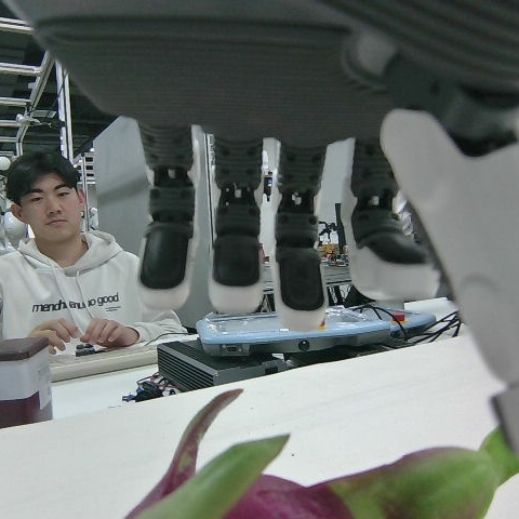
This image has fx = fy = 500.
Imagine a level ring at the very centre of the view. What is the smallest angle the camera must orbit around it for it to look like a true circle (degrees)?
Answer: 86
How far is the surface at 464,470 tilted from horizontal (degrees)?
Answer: 36
